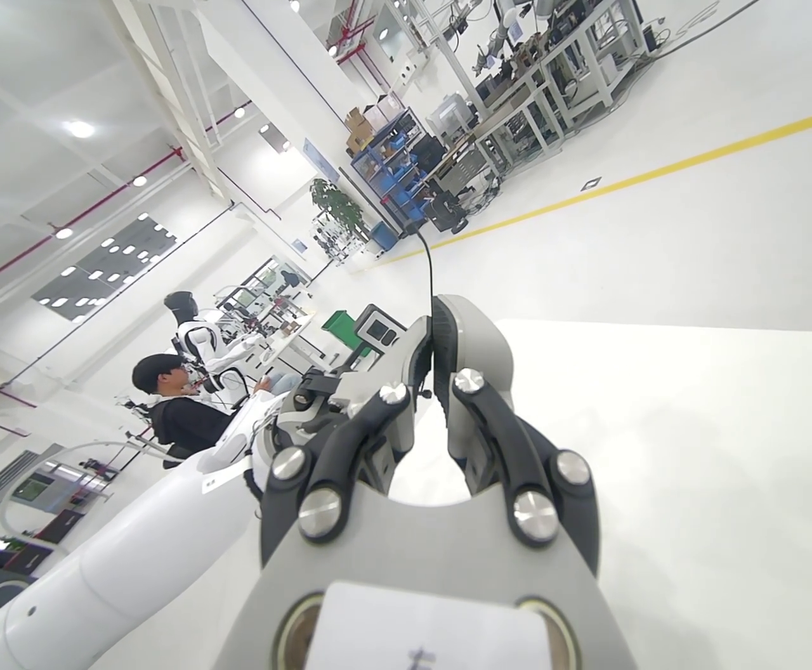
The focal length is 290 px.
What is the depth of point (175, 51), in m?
3.743
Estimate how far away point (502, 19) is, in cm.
282.8
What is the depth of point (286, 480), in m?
0.065
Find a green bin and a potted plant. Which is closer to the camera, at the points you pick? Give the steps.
Green bin: at (339, 324), depth ≈ 253.9 cm
Potted plant: at (331, 201), depth ≈ 522.1 cm
Compare the depths: 253.9 < 522.1
Answer: green bin
